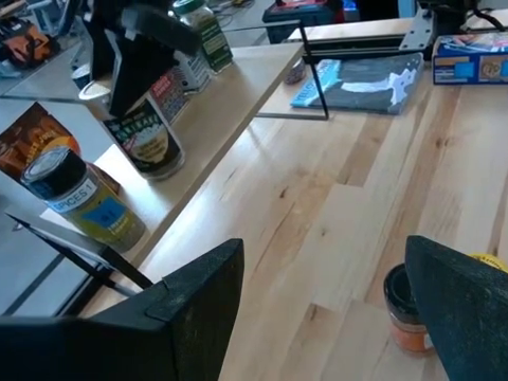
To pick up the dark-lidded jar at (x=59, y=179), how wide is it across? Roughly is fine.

The dark-lidded jar at (x=59, y=179) measures 4 cm across.

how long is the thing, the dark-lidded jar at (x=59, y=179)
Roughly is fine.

Along its longest axis, the dark-lidded jar at (x=59, y=179) measures 11 cm.

